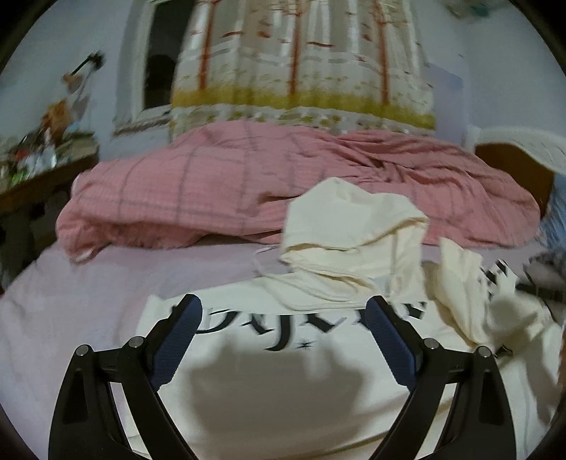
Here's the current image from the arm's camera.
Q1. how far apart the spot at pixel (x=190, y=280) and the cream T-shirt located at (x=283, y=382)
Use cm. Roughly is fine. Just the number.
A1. 21

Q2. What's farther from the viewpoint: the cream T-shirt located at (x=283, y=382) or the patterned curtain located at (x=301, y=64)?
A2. patterned curtain

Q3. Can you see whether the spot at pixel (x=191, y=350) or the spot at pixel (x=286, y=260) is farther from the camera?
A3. spot at pixel (x=286, y=260)

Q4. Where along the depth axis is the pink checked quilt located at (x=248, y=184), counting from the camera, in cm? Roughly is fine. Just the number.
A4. 39

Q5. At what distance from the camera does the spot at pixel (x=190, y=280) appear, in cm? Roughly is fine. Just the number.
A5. 31

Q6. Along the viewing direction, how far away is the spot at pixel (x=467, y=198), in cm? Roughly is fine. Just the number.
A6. 42

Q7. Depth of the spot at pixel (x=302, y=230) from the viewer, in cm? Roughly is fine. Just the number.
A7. 37

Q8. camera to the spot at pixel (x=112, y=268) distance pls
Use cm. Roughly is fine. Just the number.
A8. 31

